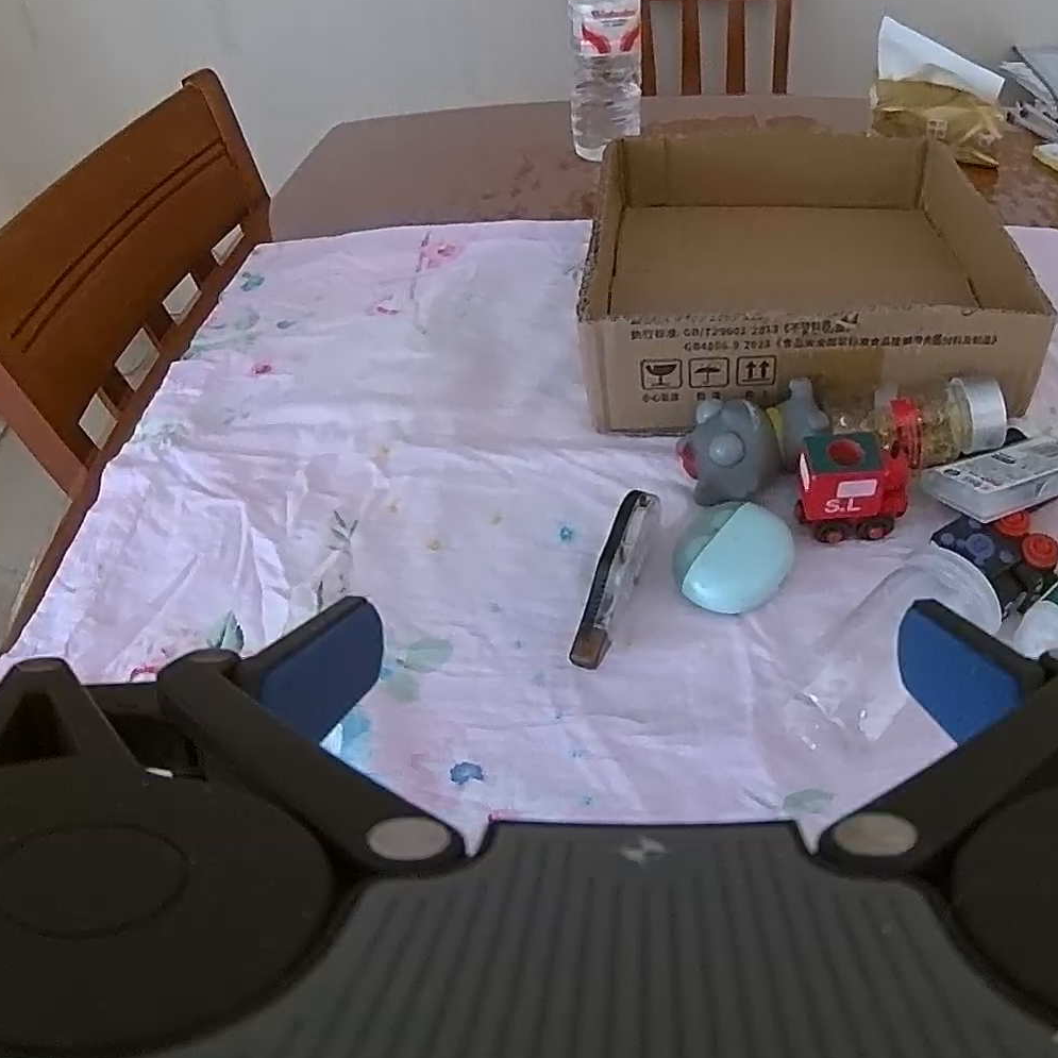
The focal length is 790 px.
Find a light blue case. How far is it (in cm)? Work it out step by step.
Position in the image: (734, 571)
Opposite edges: (685, 529), (779, 587)
Size in pixels = √((779 - 685)² + (587 - 529)²) = 110 px
Actual size ≈ 5.1 cm
Distance = focal length × actual size / size in pixels = 790 × 5.1 / 110 = 36.6 cm
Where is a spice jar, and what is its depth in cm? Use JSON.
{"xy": [944, 414], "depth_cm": 37.5}
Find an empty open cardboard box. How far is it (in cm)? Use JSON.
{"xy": [817, 353], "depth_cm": 39.5}
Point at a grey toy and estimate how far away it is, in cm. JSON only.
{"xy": [728, 449], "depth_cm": 37.7}
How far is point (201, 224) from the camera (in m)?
0.649
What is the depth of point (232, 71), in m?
1.365
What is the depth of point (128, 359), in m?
0.573
